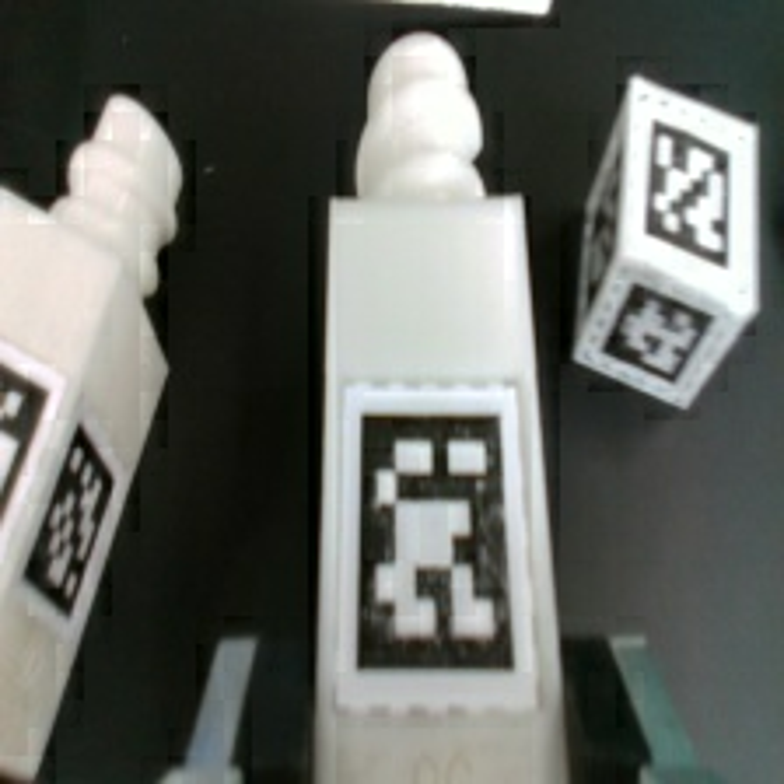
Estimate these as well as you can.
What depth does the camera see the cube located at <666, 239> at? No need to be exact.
13 centimeters
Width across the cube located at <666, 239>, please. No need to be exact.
4 centimeters
